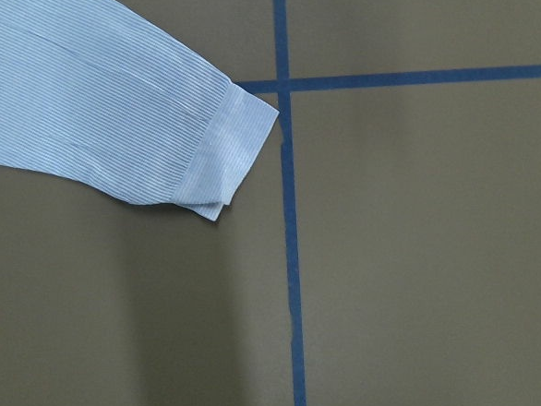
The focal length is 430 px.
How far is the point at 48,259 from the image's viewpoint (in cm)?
35.3

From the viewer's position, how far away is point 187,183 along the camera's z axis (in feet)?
1.095

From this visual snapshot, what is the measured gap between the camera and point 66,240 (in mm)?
351

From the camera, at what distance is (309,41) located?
1.083ft

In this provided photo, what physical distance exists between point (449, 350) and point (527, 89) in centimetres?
21.6

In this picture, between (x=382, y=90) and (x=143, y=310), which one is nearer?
(x=382, y=90)

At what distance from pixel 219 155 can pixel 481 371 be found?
27.4 cm

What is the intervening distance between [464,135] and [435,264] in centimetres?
10.5

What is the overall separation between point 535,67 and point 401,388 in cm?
27.6

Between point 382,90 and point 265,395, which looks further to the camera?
point 265,395

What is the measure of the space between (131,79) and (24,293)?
0.196m

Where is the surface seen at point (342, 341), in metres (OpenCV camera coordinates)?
(0.058, 0.113, 0.347)

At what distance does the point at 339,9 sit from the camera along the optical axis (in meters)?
0.327

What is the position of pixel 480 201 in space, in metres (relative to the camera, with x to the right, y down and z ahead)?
(0.166, -0.001, 0.335)

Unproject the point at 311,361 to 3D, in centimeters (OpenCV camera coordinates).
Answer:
(3.3, 12.9, 34.9)

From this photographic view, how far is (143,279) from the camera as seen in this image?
351 mm

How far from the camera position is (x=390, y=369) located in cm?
34.8

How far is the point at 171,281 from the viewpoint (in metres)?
0.350

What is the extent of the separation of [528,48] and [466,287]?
193 millimetres

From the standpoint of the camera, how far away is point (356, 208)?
1.113ft
